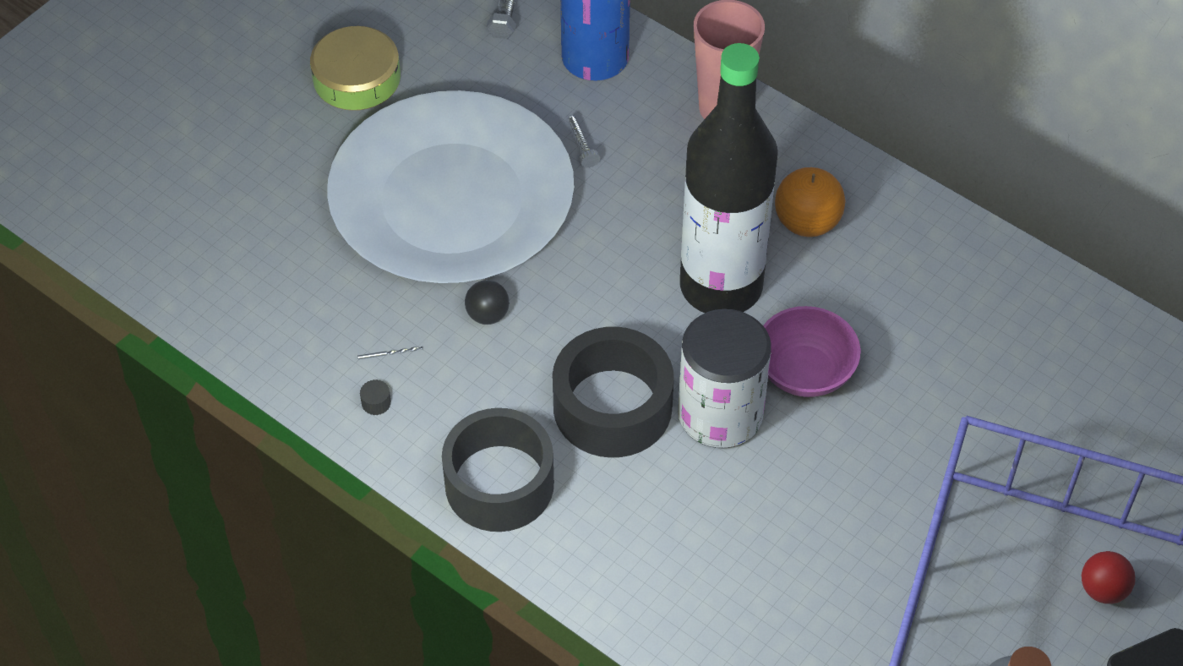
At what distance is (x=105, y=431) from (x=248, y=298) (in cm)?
55.9

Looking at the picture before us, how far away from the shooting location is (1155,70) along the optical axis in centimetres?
203.4

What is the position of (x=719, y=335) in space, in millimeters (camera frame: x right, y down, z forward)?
(106, 2, 1745)

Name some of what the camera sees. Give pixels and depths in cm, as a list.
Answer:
- ball (1108, 577): 169.5 cm

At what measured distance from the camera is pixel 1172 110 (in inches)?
80.92

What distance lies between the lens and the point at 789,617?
1719mm

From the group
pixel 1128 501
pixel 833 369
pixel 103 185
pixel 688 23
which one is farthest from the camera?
pixel 688 23

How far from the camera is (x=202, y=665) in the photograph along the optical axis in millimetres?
1603

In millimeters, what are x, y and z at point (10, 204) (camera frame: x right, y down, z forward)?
(-542, -119, 1966)

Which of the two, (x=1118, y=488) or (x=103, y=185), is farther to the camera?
(x=103, y=185)

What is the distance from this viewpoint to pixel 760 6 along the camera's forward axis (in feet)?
7.747

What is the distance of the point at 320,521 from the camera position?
1198 millimetres

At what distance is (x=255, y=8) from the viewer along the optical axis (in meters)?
2.109

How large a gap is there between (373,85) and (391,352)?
0.955 feet

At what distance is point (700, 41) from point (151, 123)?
1.752 ft

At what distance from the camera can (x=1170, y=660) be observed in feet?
5.536

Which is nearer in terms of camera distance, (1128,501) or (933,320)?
(1128,501)

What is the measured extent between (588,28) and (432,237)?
0.250m
